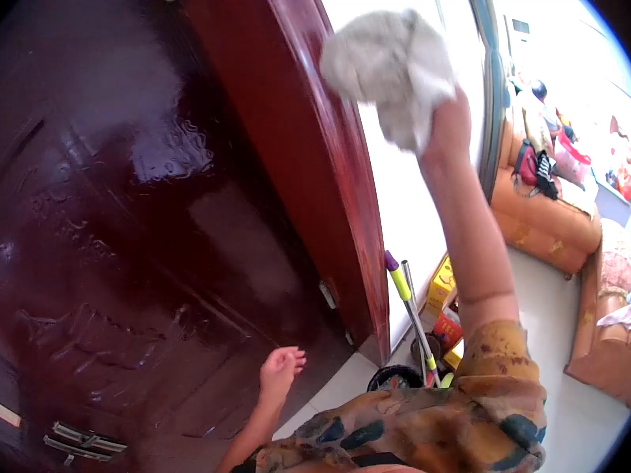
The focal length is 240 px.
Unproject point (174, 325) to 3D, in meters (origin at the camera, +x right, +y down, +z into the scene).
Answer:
(-0.294, 0.186, 0.420)

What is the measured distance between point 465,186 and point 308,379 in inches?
47.85

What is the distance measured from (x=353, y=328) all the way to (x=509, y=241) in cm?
106.8

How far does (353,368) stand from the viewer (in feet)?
4.350

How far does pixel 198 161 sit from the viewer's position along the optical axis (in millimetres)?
353

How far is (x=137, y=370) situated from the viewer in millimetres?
367

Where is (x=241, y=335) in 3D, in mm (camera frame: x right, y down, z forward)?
(-193, 260, 581)

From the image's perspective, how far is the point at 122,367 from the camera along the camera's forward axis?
0.335m

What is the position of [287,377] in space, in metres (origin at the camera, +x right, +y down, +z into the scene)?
(-0.048, 0.258, 0.388)

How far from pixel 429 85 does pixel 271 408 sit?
486 mm

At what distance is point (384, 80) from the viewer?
163 millimetres

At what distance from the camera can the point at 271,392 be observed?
36.0cm

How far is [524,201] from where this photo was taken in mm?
1009

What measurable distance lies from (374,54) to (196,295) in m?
0.501

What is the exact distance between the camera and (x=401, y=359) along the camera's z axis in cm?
122.8

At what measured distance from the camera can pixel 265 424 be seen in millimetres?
319

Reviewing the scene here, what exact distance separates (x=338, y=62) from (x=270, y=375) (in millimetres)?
465
